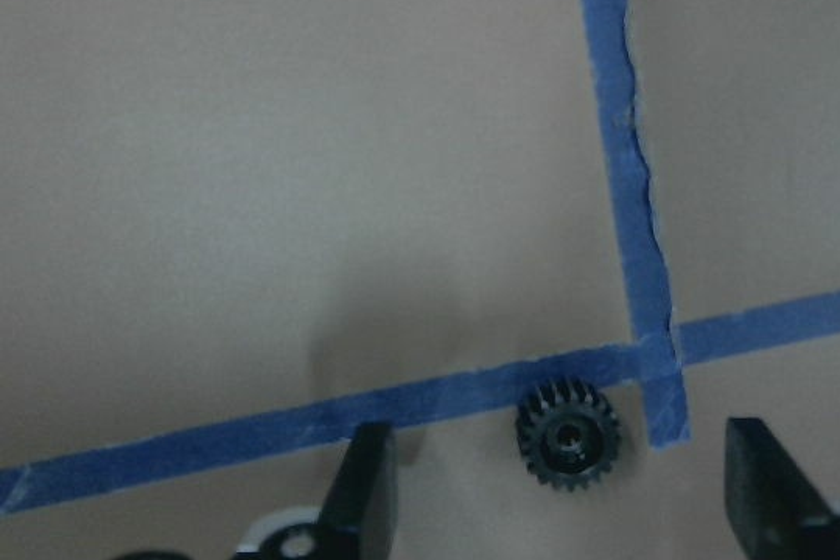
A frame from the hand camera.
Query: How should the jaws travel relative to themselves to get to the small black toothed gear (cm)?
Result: 0.2 cm right, 0.8 cm up and 0.4 cm back
